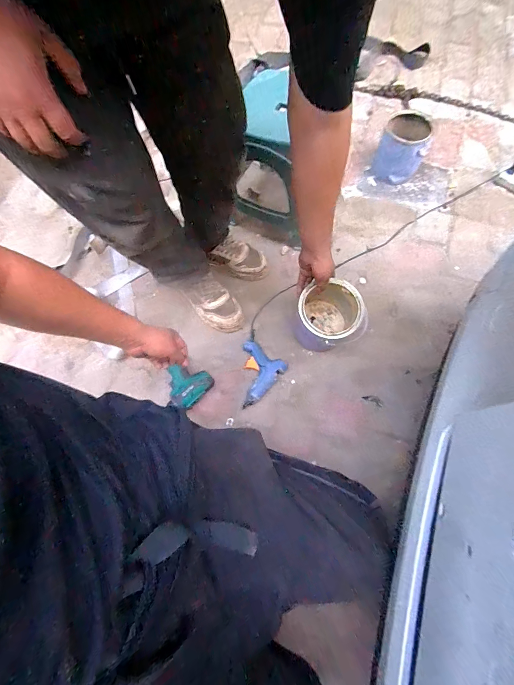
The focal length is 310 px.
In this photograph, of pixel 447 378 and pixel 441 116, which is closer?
pixel 447 378

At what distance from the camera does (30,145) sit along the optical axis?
14.77 inches

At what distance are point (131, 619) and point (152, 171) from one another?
24.19 inches

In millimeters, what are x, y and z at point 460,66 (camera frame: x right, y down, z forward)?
(811, -1099, 1223)

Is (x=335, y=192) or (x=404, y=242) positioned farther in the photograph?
(x=404, y=242)

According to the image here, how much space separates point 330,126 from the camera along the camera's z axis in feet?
1.589

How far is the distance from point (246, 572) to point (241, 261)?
0.774m

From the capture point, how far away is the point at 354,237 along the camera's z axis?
1.024 meters

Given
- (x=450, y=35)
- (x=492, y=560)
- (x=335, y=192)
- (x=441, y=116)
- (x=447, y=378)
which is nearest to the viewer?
(x=492, y=560)

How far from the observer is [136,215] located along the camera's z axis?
537 mm

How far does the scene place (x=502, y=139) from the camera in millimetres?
1102

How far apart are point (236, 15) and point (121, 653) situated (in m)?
2.430

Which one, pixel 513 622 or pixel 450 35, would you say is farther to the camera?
pixel 450 35

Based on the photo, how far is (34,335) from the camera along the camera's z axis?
37.50 inches

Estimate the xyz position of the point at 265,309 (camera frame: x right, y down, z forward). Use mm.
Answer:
(25, -103, 948)

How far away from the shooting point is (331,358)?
869 millimetres

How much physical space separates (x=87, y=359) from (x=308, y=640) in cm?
96.5

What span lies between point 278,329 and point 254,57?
1.177 meters

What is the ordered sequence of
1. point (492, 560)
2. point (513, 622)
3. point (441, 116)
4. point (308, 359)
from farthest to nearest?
point (441, 116)
point (308, 359)
point (492, 560)
point (513, 622)

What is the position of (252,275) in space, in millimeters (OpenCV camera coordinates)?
(-14, -212, 975)

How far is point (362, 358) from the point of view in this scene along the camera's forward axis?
86.4cm

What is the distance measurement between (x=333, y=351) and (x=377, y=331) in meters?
0.145

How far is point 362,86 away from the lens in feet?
4.023
